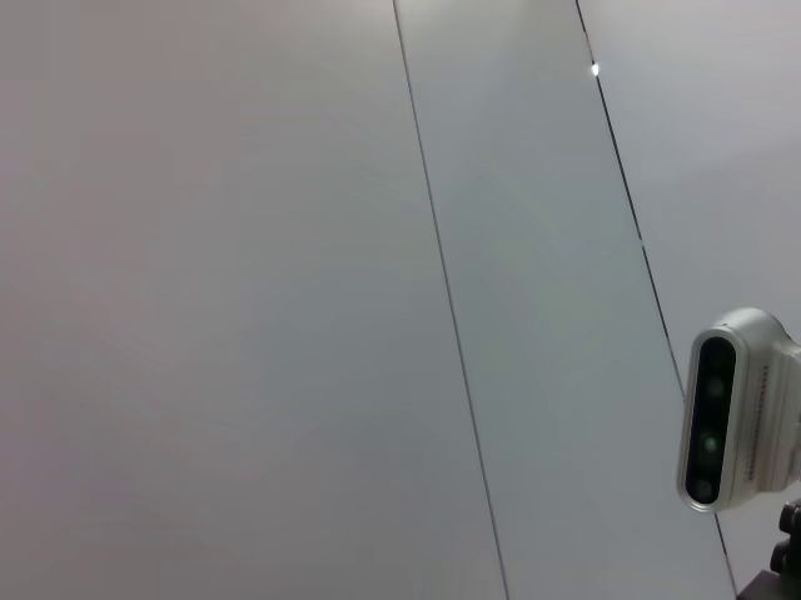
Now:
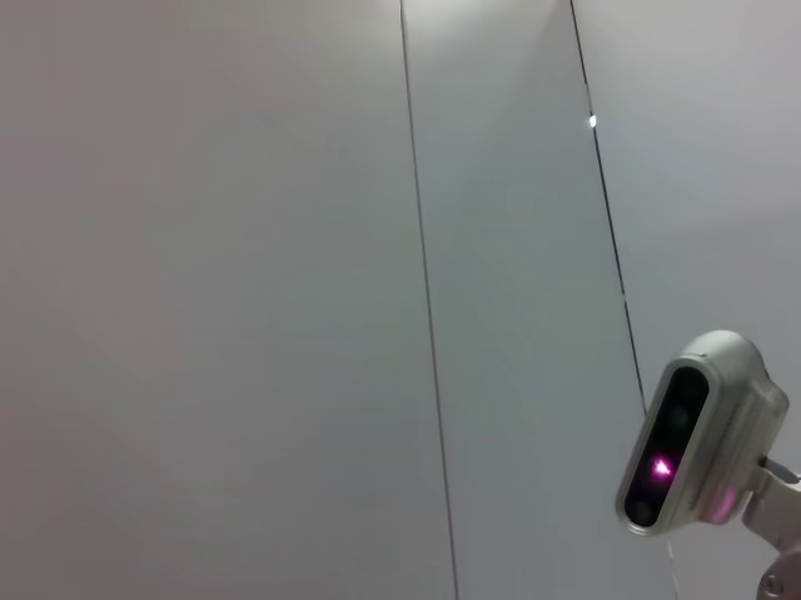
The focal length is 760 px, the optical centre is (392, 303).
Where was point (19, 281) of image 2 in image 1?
[54, 303]
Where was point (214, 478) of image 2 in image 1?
[263, 469]
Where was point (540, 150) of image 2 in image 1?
[544, 107]
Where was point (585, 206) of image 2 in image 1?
[596, 158]
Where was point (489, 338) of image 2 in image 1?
[514, 301]
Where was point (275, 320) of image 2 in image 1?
[303, 310]
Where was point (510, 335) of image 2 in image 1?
[534, 296]
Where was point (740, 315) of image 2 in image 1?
[763, 250]
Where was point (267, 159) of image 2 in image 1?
[275, 152]
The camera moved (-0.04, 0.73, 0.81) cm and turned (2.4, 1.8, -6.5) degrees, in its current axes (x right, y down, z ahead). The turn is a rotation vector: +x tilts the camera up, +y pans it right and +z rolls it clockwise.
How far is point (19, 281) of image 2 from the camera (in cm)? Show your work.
Same point in image 1: (54, 303)
Lens distortion: small
Without the rotation = (54, 303) rotated by (-2.4, -1.8, 6.5) degrees = (25, 295)
Parallax in y = 295 - 281 = 14 px
Pixels from centre = 295 - 303 = -8 px
Depth = (focal length * move down - pixels from centre * move ahead) / parallax = (760 * 0.73 - (-8) * 0.81) / 14 = (554.8 - (-6.48)) / 14 = 561.28 / 14 = 40.1 cm
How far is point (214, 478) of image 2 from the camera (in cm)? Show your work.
Same point in image 1: (263, 469)
Lens distortion: small
Without the rotation = (263, 469) rotated by (-2.4, -1.8, 6.5) degrees = (217, 486)
Parallax in y = 486 - 478 = 8 px, too small to triangulate
Estimated depth: about 45.8 cm
